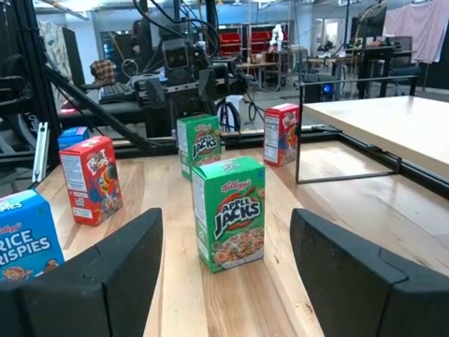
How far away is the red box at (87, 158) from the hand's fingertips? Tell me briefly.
My estimate: 37.1 cm.
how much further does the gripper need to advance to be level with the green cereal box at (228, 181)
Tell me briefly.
19.7 cm forward.
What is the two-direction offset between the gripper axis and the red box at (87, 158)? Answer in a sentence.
Move the gripper 17.4 cm left and 8.1 cm down.
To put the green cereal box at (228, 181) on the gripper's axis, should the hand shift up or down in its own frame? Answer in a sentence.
You'd move down.
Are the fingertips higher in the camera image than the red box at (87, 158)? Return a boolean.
False.
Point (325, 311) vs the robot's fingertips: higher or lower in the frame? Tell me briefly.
In the frame, point (325, 311) appears lower than the robot's fingertips.
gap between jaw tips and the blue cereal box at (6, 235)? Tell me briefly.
24.3 cm in a straight line.
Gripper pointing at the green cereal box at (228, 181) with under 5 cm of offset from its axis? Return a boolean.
False
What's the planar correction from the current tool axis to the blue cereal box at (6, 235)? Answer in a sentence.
Go 18.3 cm left and 9.1 cm down.
